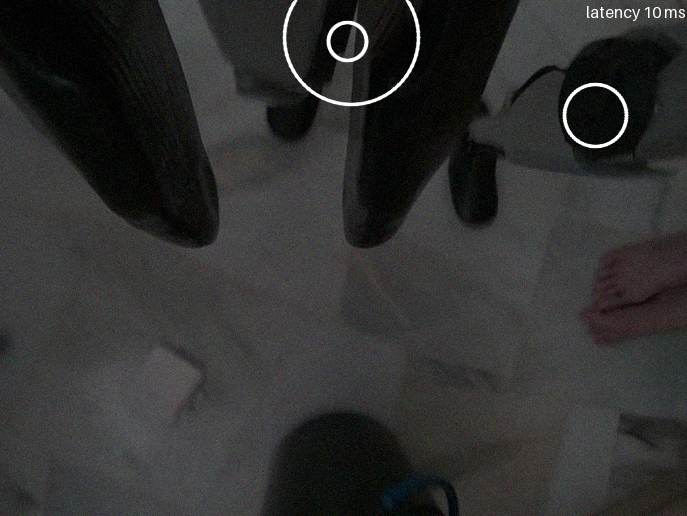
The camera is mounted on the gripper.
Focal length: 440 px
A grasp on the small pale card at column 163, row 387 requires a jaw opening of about 0.096m.
